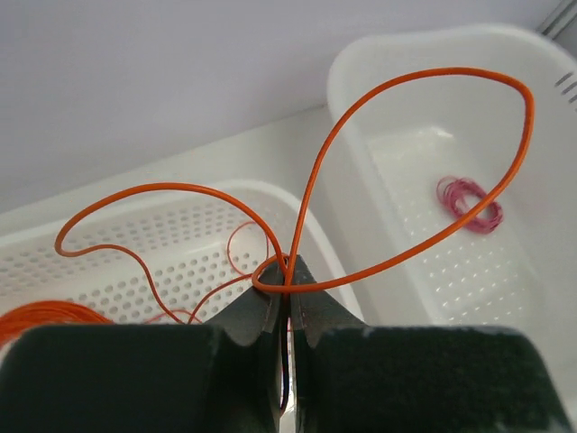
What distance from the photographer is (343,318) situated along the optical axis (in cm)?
8.1

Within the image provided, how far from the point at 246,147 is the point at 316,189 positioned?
0.100 m

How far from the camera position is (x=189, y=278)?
0.356m

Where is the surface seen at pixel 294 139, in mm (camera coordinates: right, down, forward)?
(5, -104, 447)

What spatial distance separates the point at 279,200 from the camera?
1.044 feet

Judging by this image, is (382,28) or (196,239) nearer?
(196,239)

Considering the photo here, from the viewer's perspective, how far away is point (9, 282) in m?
0.304

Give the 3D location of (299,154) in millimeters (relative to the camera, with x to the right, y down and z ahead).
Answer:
(11, -83, 439)

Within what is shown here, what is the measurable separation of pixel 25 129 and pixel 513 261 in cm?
52.0

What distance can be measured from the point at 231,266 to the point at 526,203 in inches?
14.48

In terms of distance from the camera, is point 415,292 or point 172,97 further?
point 172,97

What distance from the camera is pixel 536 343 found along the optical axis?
395mm

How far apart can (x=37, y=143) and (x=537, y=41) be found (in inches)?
19.63

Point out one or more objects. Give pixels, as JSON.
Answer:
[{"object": "thin orange wire", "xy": [406, 135]}]

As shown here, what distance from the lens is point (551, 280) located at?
0.418 metres

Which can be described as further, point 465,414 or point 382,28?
point 382,28

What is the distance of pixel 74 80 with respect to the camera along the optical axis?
0.861ft

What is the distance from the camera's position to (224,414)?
0.044 metres
